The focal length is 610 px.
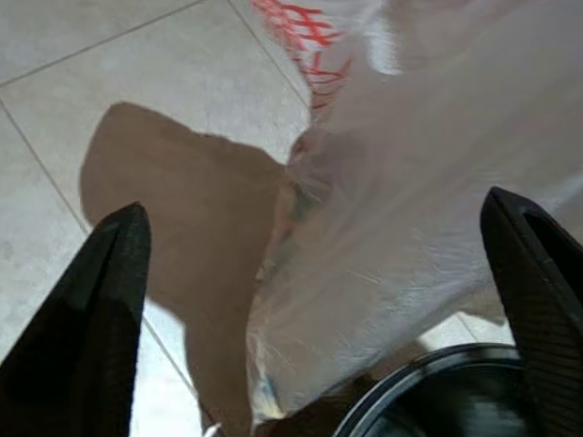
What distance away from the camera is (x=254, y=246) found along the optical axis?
0.673 metres

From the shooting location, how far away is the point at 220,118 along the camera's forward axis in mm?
711

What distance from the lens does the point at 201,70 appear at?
0.725m

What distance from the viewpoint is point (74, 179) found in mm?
631

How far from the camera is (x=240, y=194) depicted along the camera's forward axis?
2.265ft

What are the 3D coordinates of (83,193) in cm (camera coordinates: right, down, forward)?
(-22.0, -2.7, 63.0)

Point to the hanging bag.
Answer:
(505,132)

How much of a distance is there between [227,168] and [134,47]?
0.179 meters

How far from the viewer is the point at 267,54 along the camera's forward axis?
76.1 cm

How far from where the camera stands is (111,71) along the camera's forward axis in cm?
68.8

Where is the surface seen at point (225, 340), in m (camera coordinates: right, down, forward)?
(-0.071, 0.126, 0.627)

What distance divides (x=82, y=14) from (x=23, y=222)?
26.0 centimetres

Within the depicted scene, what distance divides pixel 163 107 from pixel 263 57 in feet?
0.484

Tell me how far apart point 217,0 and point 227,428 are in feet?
1.671

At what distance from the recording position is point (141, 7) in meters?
0.728
